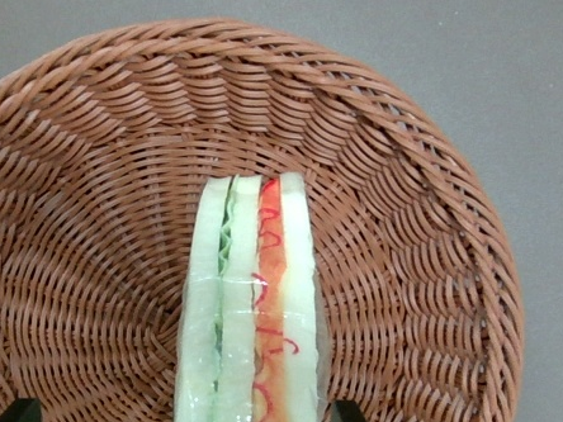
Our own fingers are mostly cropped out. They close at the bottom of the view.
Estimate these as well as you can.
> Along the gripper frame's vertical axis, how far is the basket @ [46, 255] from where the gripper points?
3.3cm up
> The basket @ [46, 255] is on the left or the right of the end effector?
left
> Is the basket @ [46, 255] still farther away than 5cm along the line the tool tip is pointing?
yes
